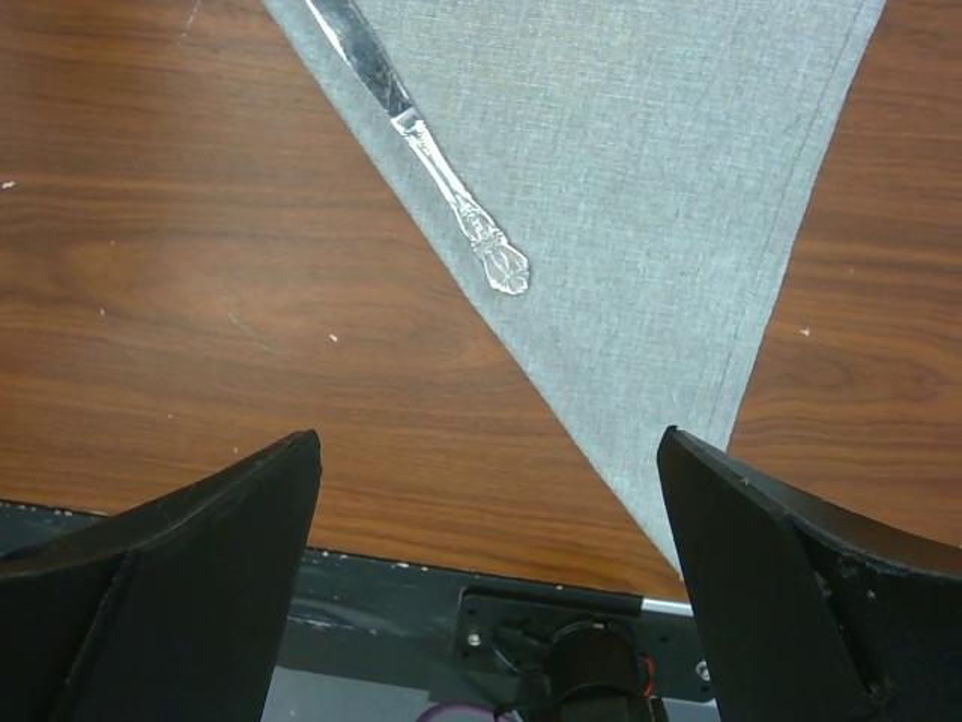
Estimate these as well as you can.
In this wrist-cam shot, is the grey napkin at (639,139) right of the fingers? Yes
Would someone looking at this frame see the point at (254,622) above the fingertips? No.
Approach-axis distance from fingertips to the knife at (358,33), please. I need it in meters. Still 0.258 m.
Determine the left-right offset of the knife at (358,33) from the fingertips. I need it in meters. It comes to 0.071 m left.
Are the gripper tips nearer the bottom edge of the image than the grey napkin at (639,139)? Yes.
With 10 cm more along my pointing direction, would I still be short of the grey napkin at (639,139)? Yes
